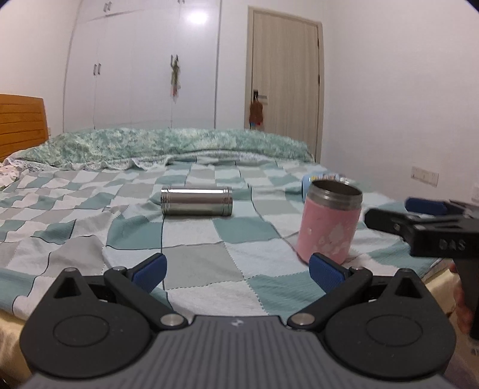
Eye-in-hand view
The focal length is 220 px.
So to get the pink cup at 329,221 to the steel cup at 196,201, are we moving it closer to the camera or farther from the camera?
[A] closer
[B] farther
[B] farther
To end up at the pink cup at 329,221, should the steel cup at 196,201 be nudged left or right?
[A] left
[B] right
[B] right
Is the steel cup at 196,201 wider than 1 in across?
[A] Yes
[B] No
[A] Yes
